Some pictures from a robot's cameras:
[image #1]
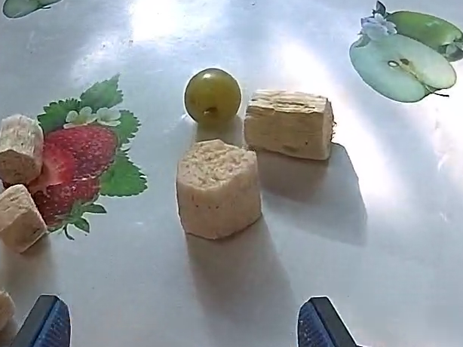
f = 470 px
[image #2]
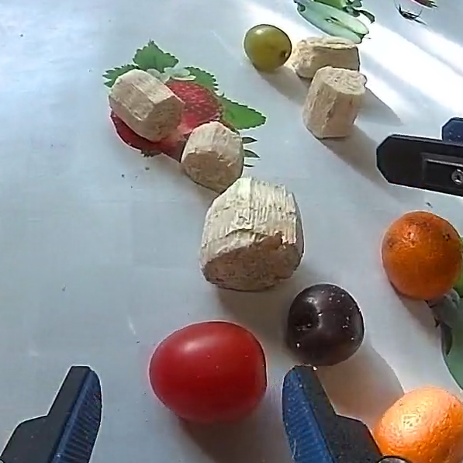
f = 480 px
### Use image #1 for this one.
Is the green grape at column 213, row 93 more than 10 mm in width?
Yes.

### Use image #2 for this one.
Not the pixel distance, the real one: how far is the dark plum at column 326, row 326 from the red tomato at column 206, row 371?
45 mm or so.

